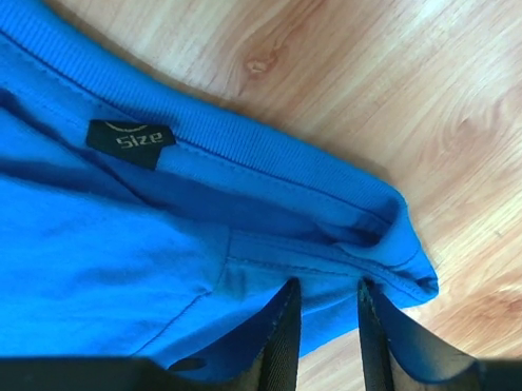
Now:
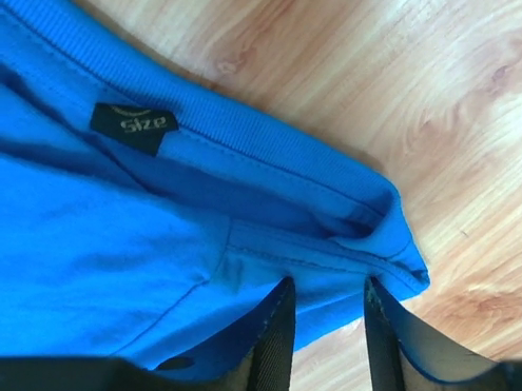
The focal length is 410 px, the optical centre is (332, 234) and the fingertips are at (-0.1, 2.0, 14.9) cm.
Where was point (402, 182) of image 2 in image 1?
[435, 184]
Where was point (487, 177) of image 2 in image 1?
out of view
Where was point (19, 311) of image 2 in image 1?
[25, 322]
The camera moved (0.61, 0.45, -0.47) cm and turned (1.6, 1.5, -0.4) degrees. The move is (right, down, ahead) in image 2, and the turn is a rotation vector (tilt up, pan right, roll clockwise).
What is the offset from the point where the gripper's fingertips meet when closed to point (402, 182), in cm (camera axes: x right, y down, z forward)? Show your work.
Match in image 1: (435, 184)
Lens distortion: small
Corrected for the turn = (435, 184) rotated by (-1.6, -1.5, 0.4) degrees = (424, 197)
Shift in x = 424 - 402 = 22 px
Pixels from centre = 424 - 332 = 92 px
Depth = (focal length * move right - pixels from centre * move ahead) / shift = (410 * 0.61 - 92 * (-0.47)) / 22 = (250.1 - (-43.24)) / 22 = 293.34 / 22 = 13.3 cm
Right of the camera = (x - centre x) * depth / focal length = (402 - 332) * 13.3 / 410 = 2.3 cm
Down from the camera = (y - centre y) * depth / focal length = (182 - 234) * 13.3 / 410 = -1.7 cm
Offset = (right, down, depth) - fingertips = (2.3, -1.7, 13.3) - (-0.1, 2.0, 14.9) = (2.4, -3.7, -1.6) cm
Would the fingertips close on that exact spot? no
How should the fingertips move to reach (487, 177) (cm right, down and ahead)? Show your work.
Match in image 1: out of view, so can't triangulate
Estimated depth ≈ 13.1 cm
Right of the camera = (x - centre x) * depth / focal length = (487 - 332) * 13.1 / 410 = 5.0 cm
Down from the camera = (y - centre y) * depth / focal length = (177 - 234) * 13.1 / 410 = -1.8 cm
Offset = (right, down, depth) - fingertips = (5.0, -1.8, 13.1) - (-0.1, 2.0, 14.9) = (5.1, -3.8, -1.8) cm
Would the fingertips close on that exact spot? no
